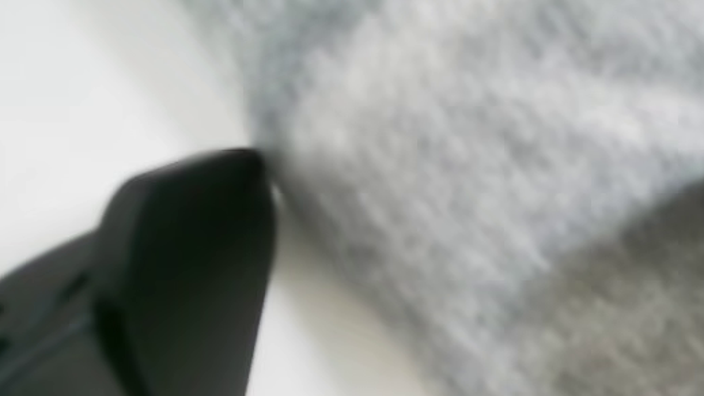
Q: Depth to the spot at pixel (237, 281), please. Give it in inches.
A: The camera is 3.9 in from the spot at pixel (237, 281).
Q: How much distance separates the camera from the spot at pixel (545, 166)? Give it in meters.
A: About 0.100 m.
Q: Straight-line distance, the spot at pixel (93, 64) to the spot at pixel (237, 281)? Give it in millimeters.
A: Estimated: 50 mm.
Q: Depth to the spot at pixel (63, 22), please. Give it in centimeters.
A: Maybe 13.0 cm.
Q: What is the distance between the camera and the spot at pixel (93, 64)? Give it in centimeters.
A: It's about 13.0 cm away.
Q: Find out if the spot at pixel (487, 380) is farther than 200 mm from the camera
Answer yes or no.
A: No
